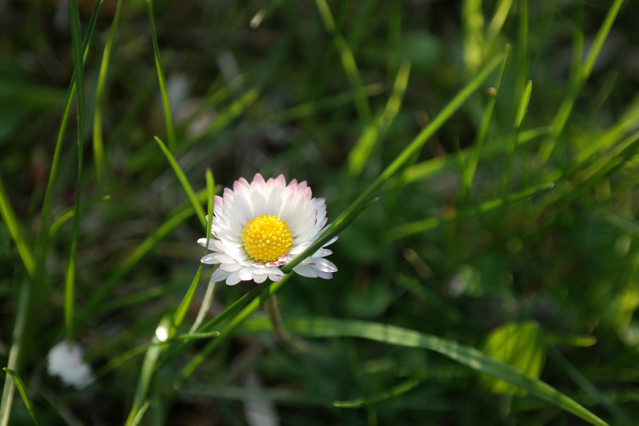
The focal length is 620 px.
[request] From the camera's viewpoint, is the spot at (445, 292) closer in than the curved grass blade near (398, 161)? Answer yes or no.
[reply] No
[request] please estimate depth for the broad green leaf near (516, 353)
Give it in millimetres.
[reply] 118 millimetres
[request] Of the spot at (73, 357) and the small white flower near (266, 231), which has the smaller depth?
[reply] The small white flower near (266, 231)
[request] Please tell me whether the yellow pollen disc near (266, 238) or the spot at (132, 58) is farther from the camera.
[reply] The spot at (132, 58)
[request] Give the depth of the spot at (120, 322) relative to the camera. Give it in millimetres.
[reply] 133 millimetres
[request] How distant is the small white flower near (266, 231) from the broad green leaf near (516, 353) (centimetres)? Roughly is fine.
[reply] 6 centimetres
